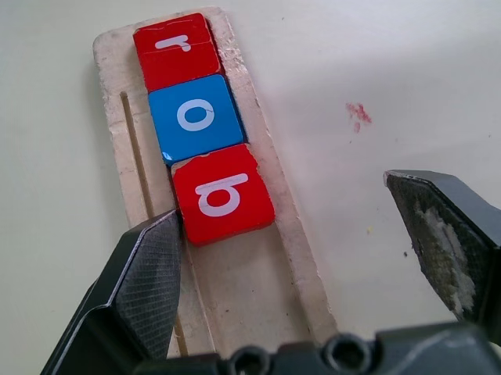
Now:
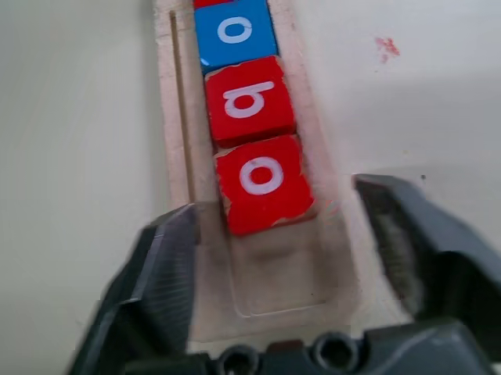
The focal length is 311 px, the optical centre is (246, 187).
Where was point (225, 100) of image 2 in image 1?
[198, 197]
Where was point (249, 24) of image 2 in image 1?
[210, 107]
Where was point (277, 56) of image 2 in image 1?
[247, 143]
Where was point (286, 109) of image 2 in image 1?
[263, 204]
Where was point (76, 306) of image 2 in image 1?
out of view
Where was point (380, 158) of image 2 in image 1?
[359, 237]
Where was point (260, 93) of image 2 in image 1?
[234, 187]
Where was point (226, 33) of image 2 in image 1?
[187, 119]
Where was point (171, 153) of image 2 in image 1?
hidden
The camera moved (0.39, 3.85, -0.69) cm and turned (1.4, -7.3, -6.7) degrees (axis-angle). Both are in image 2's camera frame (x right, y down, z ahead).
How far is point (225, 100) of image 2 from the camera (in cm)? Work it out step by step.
Match in image 1: (198, 197)
Lens distortion: small
With the camera's turn undone = (198, 197) rotated by (-1.4, 7.3, 6.7) degrees = (237, 201)
Disparity in y = 201 − 100 = 101 px
Pixels from centre = 201 − 187 = 14 px
Depth = (focal length × move down − pixels from centre × move ahead) ÷ disparity = (311 × 3.85 − 14 × (-0.69)) ÷ 101 = (1197.35 − (-9.66)) ÷ 101 = 1207.01 ÷ 101 = 12.0 cm
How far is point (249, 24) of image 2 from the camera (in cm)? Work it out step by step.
Match in image 1: (210, 107)
Lens distortion: small
With the camera's turn undone = (210, 107) rotated by (-1.4, 7.3, 6.7) degrees = (259, 114)
Disparity in y = 114 − 24 = 90 px
Pixels from centre = 114 − 187 = -73 px
Depth = (focal length × move down − pixels from centre × move ahead) ÷ disparity = (311 × 3.85 − (-73) × (-0.69)) ÷ 90 = (1197.35 − 50.37) ÷ 90 = 1146.98 ÷ 90 = 12.7 cm
